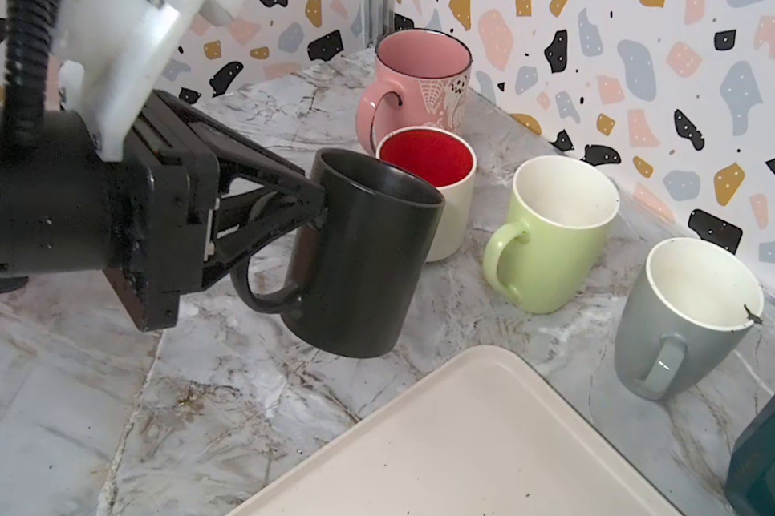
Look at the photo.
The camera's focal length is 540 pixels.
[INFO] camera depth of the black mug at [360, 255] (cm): 29.8
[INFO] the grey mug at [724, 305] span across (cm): 7.4
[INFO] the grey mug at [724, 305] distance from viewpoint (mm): 386
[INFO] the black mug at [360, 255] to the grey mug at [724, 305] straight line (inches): 10.3
